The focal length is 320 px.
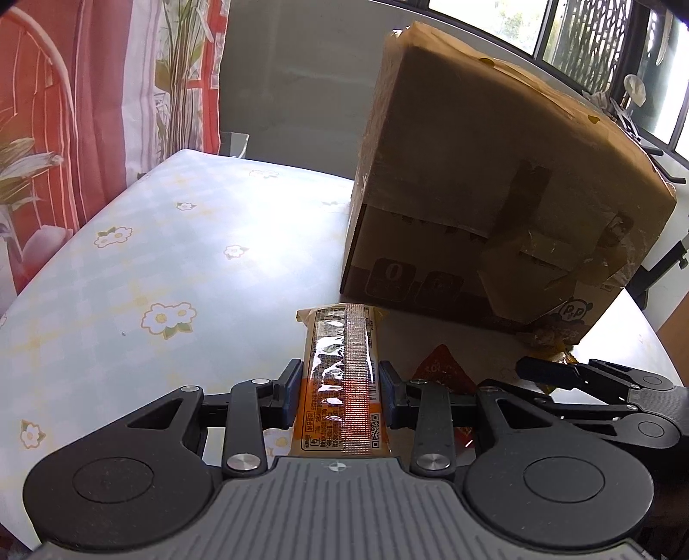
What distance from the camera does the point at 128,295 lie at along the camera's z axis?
233mm

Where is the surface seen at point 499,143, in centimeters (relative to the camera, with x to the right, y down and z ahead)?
(10.5, -9.7, 17.5)

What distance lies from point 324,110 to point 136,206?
118.6cm

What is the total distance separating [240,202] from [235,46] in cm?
117.5

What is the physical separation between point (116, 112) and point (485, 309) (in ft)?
1.71

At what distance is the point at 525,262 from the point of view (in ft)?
0.73

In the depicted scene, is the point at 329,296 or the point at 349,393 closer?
the point at 349,393

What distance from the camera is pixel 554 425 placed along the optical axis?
65 mm

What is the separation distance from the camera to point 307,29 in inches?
39.53

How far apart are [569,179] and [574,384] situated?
15.2cm

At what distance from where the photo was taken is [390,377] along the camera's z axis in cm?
11.9

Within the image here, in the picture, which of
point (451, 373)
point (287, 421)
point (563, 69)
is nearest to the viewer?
point (287, 421)

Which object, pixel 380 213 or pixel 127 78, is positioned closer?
pixel 380 213

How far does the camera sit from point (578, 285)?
0.24m

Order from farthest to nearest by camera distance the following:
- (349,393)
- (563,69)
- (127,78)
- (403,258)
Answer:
(563,69), (127,78), (403,258), (349,393)

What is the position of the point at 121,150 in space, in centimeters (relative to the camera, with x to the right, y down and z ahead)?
(-32.1, -21.0, 36.6)

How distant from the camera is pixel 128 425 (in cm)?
6.7

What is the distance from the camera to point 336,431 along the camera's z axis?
10.7 centimetres

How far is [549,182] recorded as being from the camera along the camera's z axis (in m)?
0.18

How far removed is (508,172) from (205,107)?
2.169 ft

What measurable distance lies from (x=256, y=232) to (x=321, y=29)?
122.4 centimetres

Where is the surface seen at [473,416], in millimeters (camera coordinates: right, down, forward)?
(42, 39, 89)
